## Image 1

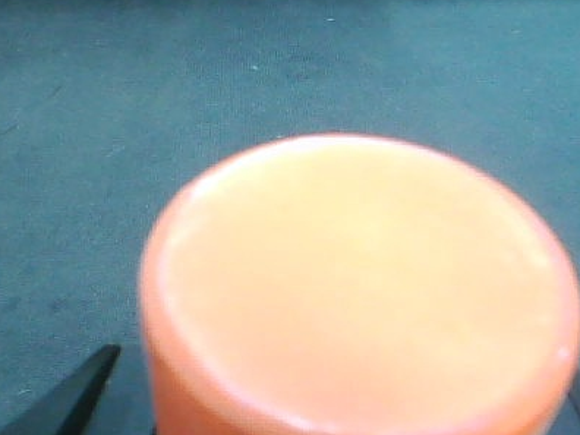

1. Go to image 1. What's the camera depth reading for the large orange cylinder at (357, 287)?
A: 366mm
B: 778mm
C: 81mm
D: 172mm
C
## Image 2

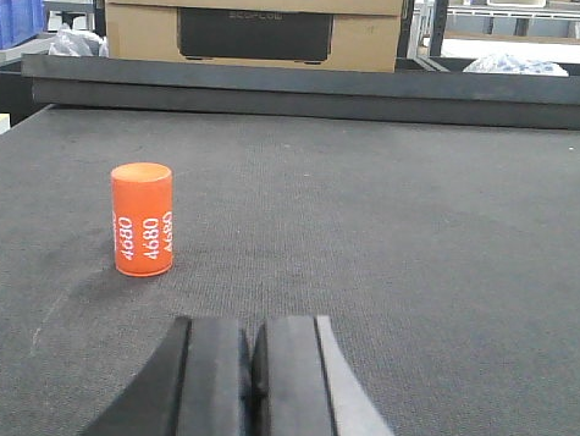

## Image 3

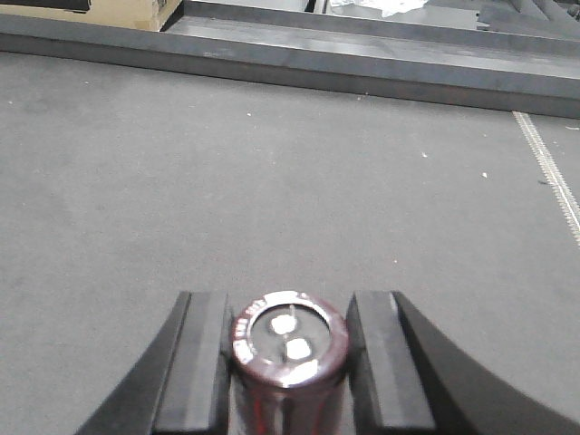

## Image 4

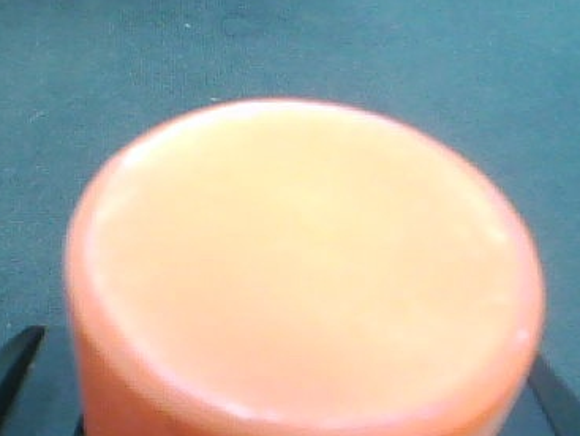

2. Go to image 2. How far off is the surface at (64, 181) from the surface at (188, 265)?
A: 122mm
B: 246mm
B
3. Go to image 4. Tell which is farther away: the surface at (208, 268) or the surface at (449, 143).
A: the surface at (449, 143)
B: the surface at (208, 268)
A
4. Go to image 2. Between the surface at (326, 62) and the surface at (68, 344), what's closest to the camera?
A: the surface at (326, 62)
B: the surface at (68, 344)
B
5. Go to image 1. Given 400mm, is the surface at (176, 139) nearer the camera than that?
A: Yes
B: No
B
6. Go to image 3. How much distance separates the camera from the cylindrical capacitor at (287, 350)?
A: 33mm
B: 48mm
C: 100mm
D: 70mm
C
